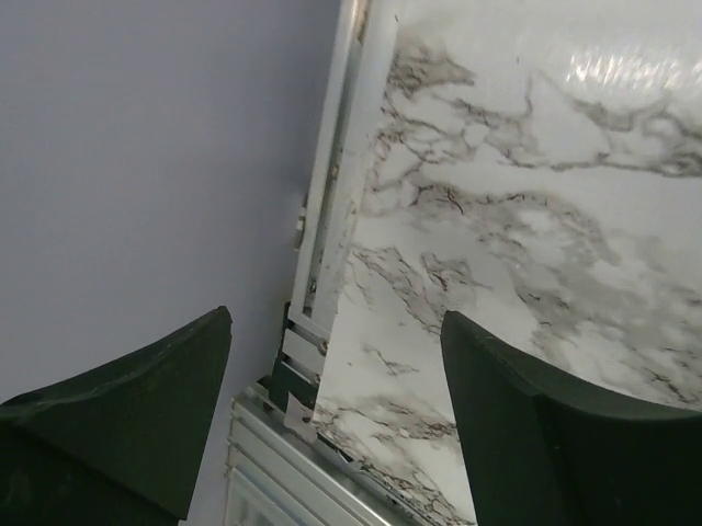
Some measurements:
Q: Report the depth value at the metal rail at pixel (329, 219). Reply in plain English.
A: The camera is 26.5 centimeters from the metal rail at pixel (329, 219).
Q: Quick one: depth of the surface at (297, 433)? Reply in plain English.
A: About 31.9 centimeters.
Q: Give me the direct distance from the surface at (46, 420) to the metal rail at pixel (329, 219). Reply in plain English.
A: Roughly 21.3 centimeters.
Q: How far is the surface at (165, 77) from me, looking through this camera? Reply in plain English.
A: Maybe 18.1 centimeters.
